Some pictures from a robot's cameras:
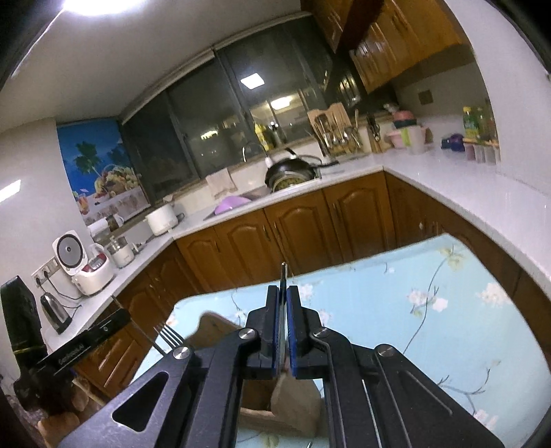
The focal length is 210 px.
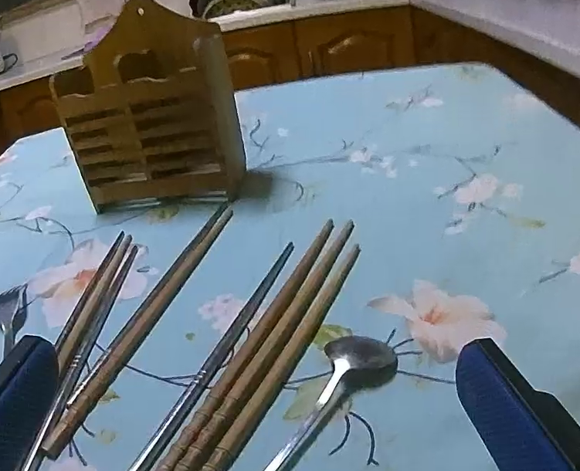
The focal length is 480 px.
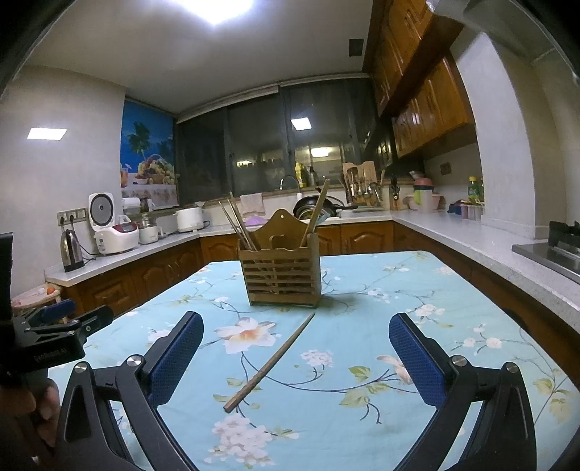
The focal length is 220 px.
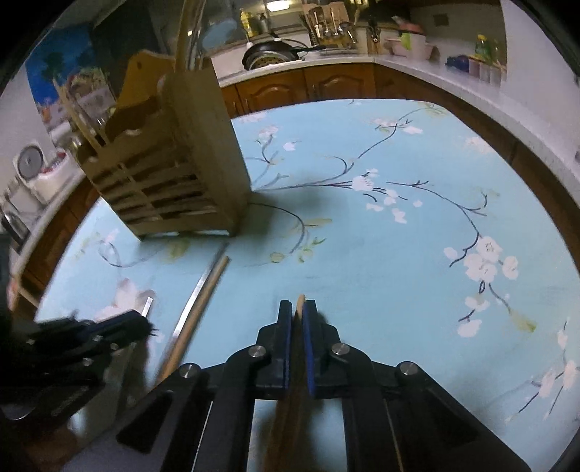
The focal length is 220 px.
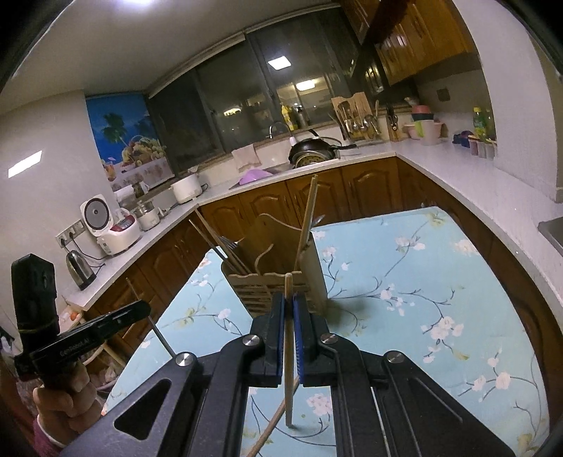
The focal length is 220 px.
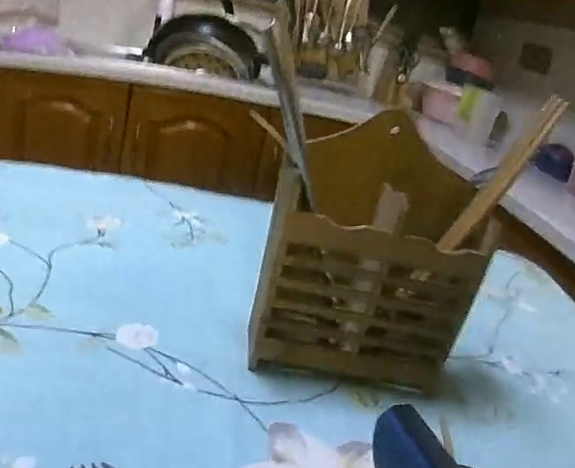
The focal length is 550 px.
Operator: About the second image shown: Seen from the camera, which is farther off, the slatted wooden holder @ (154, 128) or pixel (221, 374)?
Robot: Farther: the slatted wooden holder @ (154, 128)
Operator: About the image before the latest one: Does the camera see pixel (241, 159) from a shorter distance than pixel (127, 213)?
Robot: no
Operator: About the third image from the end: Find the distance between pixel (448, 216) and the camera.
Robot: Its depth is about 0.15 meters.
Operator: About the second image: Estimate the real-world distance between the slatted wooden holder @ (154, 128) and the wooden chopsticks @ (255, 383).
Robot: Best guess: 0.24 meters.
